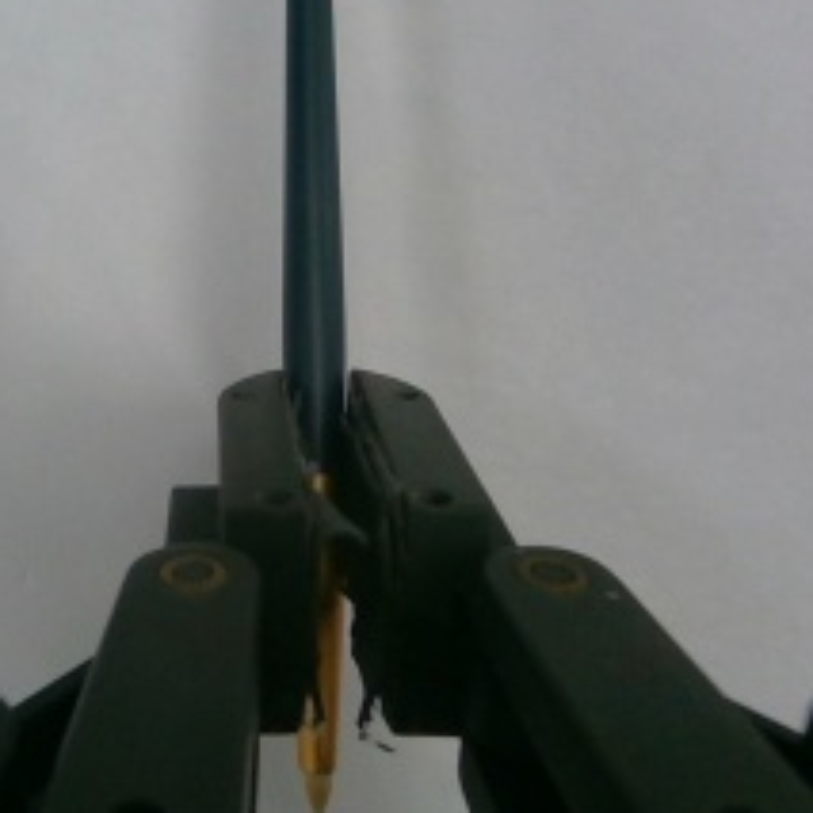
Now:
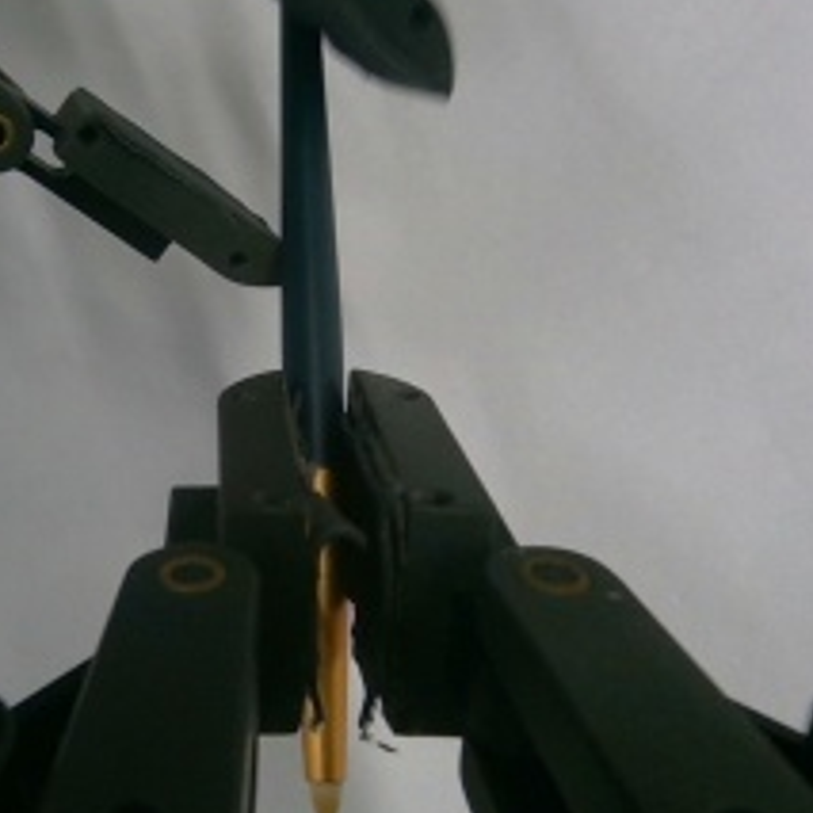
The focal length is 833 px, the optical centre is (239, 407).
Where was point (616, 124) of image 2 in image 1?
out of view
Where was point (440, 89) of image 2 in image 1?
moved
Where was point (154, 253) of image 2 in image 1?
moved
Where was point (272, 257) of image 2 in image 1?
moved
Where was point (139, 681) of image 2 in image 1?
on the gripper
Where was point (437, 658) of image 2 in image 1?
on the gripper
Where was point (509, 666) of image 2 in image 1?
on the gripper
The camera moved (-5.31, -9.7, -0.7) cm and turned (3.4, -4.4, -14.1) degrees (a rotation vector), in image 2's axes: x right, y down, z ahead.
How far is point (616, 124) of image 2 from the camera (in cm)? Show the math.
Same point in image 1: out of view, so can't triangulate
Depth by eye ≈ 17.3 cm
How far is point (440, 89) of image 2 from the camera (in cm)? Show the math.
Same point in image 1: it moved, so can't triangulate
Depth by eye ≈ 11.9 cm
